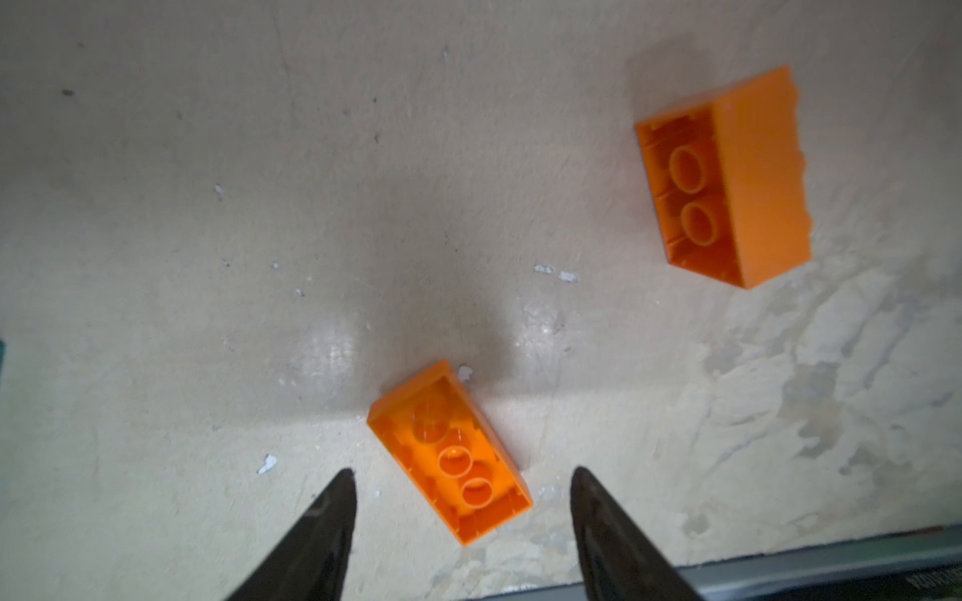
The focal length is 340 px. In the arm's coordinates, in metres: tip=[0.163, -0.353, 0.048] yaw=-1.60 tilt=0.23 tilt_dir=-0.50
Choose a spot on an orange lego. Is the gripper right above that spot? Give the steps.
Orange lego: at (719, 144)
Spot straight below the gripper: (452, 424)
Offset right in the picture ≈ 0.069 m
Offset up in the picture ≈ 0.085 m
Picture right, in the arm's axes = (cos(yaw), sin(yaw)) = (cos(-1.60), sin(-1.60)) = (-0.029, -1.000)
Picture up, in the arm's axes = (-sin(yaw), cos(yaw)) = (1.000, -0.029)
Move = offset right * picture right + offset up * picture up = 0.069 * (-0.029, -1.000) + 0.085 * (1.000, -0.029) = (0.083, -0.071) m
Target = tip + move = (0.163, -0.353) + (0.083, -0.071) = (0.246, -0.424) m
Distance to move = sqrt(0.083^2 + (-0.071)^2) = 0.109 m
Lined up (within 0.02 m)? 0.109 >= 0.02, so no
